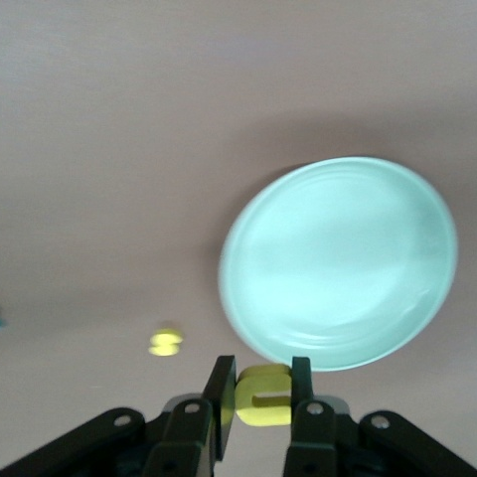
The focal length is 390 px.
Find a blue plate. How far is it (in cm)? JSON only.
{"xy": [338, 265], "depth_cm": 34.0}
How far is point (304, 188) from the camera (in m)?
0.31
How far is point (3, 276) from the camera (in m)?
0.31
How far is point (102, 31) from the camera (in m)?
0.25
